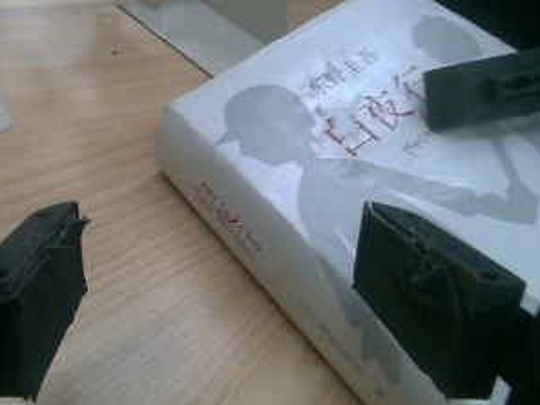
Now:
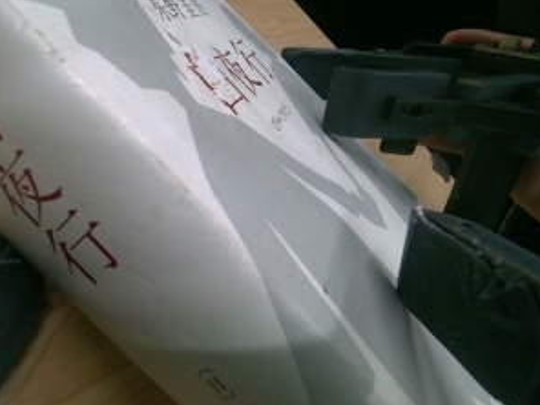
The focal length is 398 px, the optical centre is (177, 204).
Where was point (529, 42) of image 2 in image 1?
out of view
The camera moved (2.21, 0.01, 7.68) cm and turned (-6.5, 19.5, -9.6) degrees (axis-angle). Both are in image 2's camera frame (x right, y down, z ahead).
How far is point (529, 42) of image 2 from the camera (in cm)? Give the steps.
Match in image 1: out of view, so can't triangulate
Estimated depth ≈ 17.5 cm
